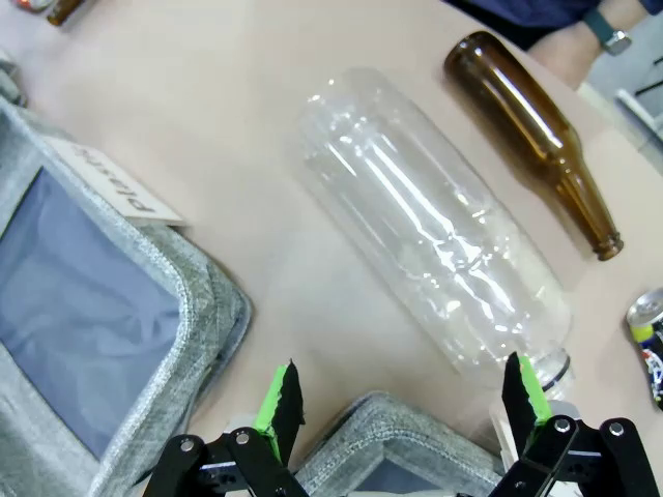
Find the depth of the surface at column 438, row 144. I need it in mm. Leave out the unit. 259
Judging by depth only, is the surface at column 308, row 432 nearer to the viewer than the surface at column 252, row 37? yes
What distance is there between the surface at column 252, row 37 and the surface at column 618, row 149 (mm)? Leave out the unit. 339
